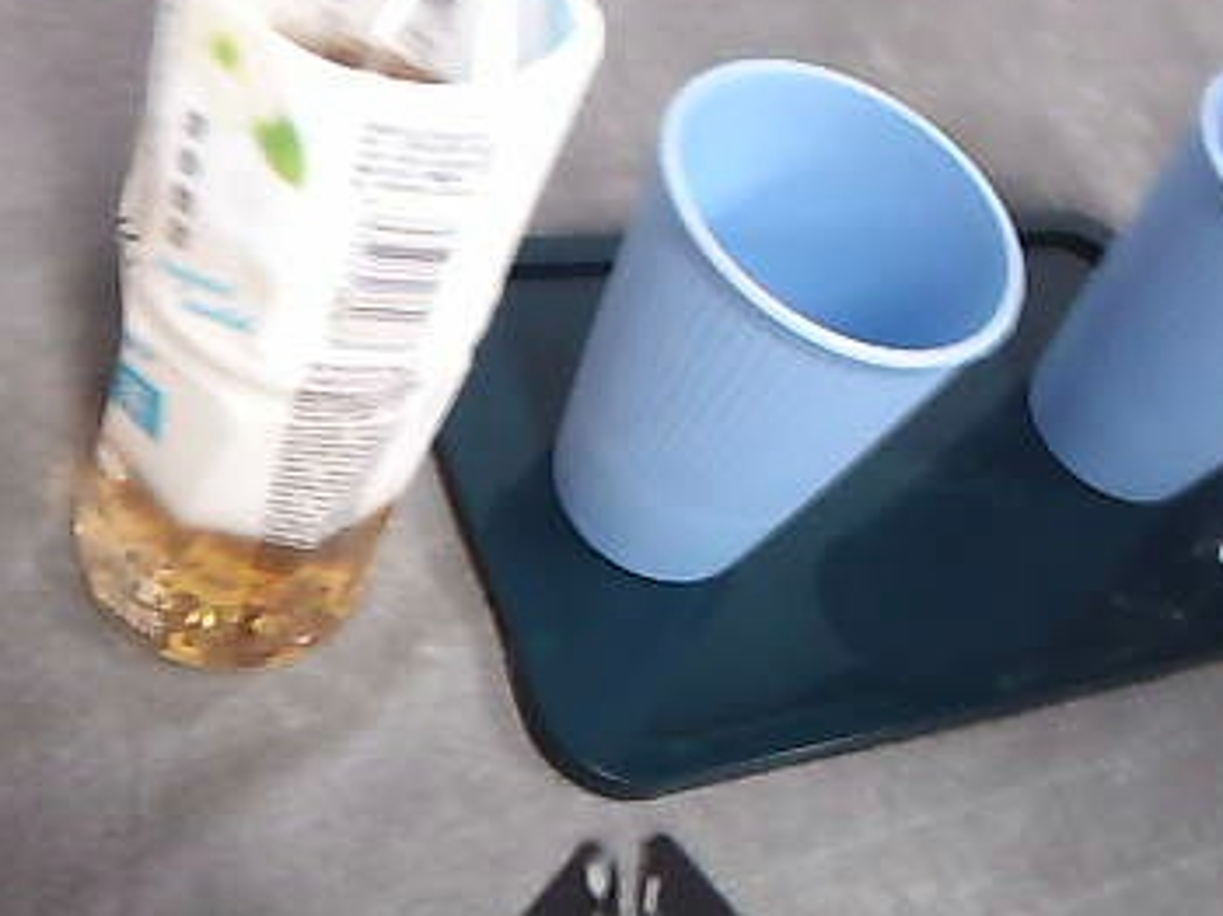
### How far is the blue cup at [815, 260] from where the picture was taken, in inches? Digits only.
14.9

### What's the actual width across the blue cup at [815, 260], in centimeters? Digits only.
7.2

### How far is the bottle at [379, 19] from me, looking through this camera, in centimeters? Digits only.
21.9

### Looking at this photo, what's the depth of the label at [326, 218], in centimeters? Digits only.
22.9

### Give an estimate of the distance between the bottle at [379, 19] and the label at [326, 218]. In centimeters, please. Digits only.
2.9

